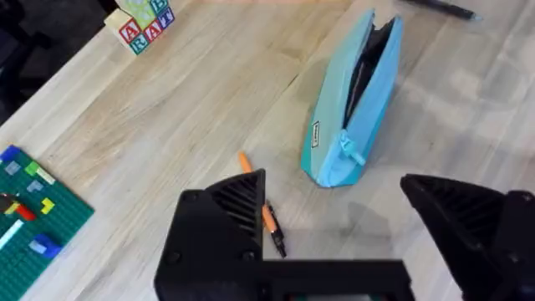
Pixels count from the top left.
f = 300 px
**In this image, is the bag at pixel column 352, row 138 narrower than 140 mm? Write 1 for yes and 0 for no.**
1

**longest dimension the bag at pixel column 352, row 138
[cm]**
20.9 cm or so.

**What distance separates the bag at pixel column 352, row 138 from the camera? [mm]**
Depth: 339 mm.

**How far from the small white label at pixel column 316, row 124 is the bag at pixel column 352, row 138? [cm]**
It comes to 5.3 cm.

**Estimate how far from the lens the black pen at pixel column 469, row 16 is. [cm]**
It's about 47.0 cm away.

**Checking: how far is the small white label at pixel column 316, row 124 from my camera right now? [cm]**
Approximately 37.5 cm.

